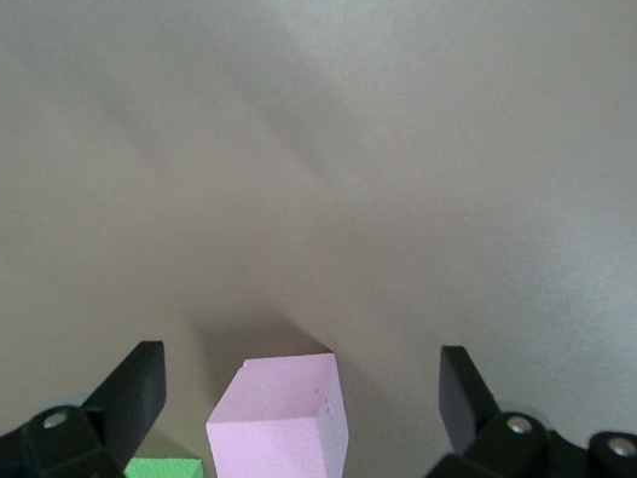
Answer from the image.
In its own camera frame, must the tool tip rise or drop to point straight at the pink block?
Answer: The gripper should go down.
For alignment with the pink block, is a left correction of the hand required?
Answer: Yep
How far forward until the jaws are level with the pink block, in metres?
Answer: About 0.069 m along the axis.
